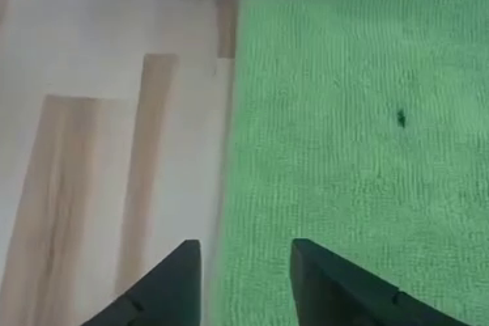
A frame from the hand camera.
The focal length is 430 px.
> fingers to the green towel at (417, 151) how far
11.6 centimeters
